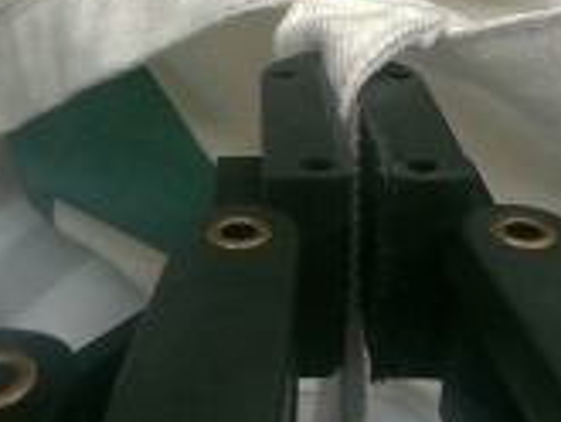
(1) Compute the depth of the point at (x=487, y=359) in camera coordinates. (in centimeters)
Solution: 7.4 cm
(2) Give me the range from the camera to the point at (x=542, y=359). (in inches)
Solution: 2.4 in
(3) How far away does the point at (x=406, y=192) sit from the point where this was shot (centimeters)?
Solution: 8.2 cm
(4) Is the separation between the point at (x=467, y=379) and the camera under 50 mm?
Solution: no
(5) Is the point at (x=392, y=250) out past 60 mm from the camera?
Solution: yes
